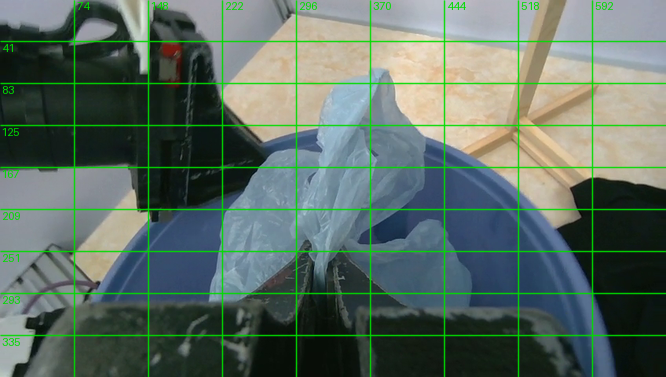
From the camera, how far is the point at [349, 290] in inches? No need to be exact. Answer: Roughly 3 inches from the viewpoint.
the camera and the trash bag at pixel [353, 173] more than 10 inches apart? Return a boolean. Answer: false
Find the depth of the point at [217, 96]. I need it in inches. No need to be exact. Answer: Around 7 inches.
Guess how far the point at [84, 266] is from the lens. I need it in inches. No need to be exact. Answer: Looks like 23 inches.
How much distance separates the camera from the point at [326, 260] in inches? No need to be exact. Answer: Somewhere near 4 inches.
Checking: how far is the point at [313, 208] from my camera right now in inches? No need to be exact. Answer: Roughly 5 inches from the viewpoint.
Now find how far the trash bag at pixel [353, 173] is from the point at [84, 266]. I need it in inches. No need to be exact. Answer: ~26 inches
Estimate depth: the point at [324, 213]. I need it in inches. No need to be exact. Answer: Maybe 5 inches.
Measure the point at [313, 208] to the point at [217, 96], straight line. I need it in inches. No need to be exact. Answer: Roughly 4 inches in a straight line.
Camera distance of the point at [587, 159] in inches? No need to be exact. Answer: 18 inches, roughly.
